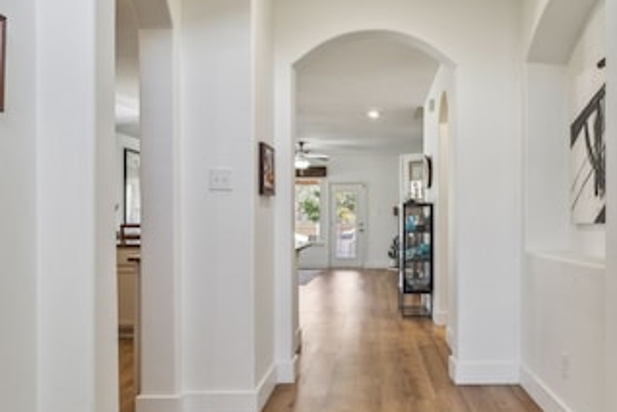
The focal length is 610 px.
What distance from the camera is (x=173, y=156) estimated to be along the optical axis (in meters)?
3.21

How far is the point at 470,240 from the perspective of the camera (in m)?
3.78

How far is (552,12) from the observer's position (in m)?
3.16

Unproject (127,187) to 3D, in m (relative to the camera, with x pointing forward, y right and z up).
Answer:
(10.64, -3.00, 0.29)

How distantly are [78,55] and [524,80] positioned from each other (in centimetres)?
263

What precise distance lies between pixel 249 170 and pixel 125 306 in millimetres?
2534

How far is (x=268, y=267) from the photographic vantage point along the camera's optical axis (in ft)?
12.1

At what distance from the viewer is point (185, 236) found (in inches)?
129

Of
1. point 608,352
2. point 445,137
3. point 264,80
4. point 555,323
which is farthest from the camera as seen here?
point 445,137

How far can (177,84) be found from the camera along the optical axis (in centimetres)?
327

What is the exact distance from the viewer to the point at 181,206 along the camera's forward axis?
327cm

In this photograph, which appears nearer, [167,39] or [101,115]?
[101,115]

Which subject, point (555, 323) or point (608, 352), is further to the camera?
point (555, 323)

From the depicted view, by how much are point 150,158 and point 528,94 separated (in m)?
2.24

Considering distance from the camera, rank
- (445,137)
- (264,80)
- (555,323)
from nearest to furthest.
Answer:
(555,323) → (264,80) → (445,137)

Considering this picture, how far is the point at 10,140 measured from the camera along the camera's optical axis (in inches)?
77.1

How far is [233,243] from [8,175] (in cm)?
143

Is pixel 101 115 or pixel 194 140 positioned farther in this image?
pixel 194 140

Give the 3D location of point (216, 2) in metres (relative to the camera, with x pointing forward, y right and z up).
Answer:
(3.33, -0.47, 1.07)

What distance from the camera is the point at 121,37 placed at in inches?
207

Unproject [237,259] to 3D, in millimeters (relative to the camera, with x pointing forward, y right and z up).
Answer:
(3241, -359, -283)

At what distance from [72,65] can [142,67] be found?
122 centimetres

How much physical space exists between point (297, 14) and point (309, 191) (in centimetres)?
1023
